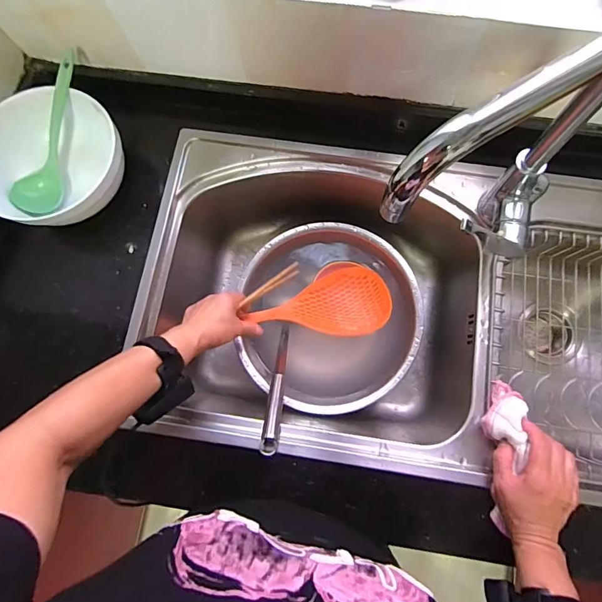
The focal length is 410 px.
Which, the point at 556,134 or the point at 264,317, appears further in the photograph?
the point at 264,317

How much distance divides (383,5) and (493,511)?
0.607 metres

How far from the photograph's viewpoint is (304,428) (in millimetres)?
577

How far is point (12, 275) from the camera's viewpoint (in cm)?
62.1

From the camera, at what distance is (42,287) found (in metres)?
0.599

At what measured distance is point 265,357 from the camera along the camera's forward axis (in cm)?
71.6

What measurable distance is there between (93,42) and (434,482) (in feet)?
2.457

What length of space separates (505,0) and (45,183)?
2.092ft

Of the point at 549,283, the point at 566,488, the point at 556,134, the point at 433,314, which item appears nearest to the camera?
the point at 556,134

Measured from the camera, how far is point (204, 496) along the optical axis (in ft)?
1.788

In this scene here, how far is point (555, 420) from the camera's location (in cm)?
63.5

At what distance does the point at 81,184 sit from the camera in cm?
63.0

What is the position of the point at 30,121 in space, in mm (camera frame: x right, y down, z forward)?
(-390, -263, 599)

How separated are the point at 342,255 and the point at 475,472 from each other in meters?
0.399

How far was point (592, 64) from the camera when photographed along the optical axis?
0.753ft

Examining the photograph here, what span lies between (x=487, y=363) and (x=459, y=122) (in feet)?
1.307

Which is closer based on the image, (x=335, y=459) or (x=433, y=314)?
(x=335, y=459)

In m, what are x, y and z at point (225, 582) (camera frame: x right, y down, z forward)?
(-0.043, 0.164, 0.255)

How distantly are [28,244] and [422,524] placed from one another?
69.4 centimetres

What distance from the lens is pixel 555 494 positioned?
45.8cm

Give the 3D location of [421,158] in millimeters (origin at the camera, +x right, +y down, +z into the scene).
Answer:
(79, -93, 253)

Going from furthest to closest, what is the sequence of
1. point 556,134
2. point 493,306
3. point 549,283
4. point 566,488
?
point 549,283, point 493,306, point 566,488, point 556,134

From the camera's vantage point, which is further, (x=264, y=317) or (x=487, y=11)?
(x=264, y=317)
